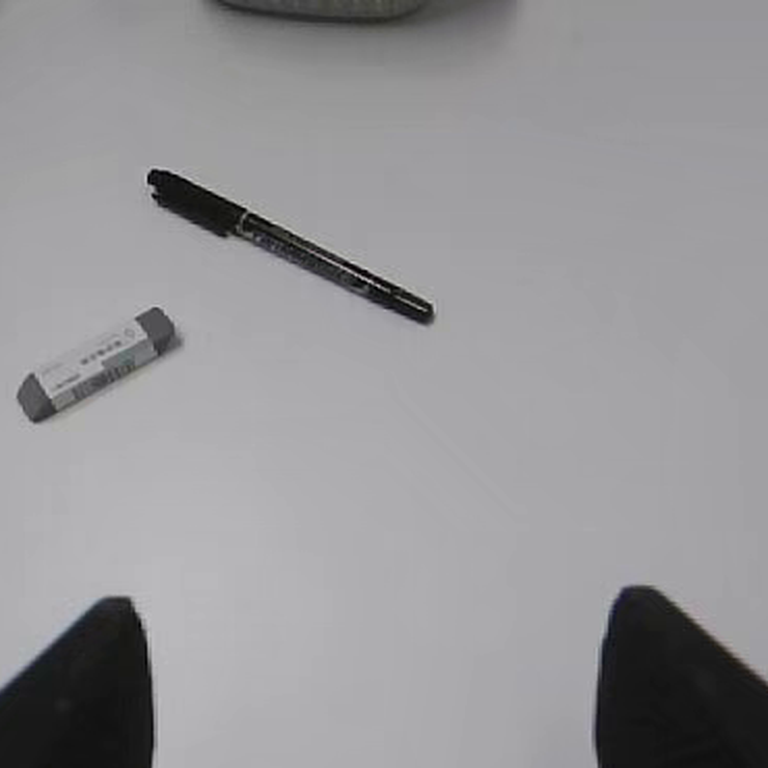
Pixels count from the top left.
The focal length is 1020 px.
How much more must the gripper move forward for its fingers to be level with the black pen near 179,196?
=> About 341 millimeters
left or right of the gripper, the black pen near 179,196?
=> Left
